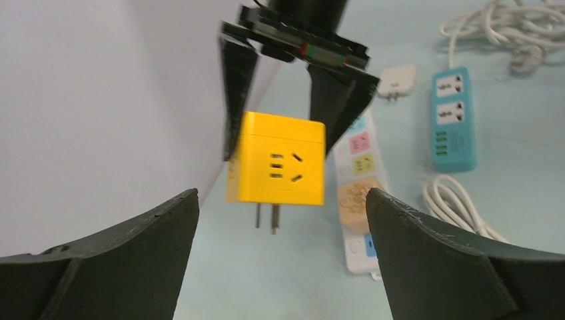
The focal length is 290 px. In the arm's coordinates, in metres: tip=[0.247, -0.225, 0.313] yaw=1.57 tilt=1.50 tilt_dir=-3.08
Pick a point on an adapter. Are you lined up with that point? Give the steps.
Adapter: pixel (280, 160)
Spot straight below the gripper: (433, 289)
Offset right in the picture ≈ -0.011 m
Offset up in the picture ≈ 0.036 m
Picture right, in the arm's axes = (cos(yaw), sin(yaw)) = (cos(1.57), sin(1.57)) = (0.001, 1.000)
Picture up, in the arm's axes = (-sin(yaw), cos(yaw)) = (-1.000, 0.001)
Move = offset right · picture right + offset up · picture up = -0.011 · (0.001, 1.000) + 0.036 · (-1.000, 0.001) = (-0.036, -0.011) m
Goal = tip + move = (0.247, -0.225) + (-0.036, -0.011) = (0.211, -0.236) m
Distance to move = √((-0.036)² + (-0.011)²) = 0.038 m
Lined up (within 0.02 m)? 0.038 ≥ 0.02, so no
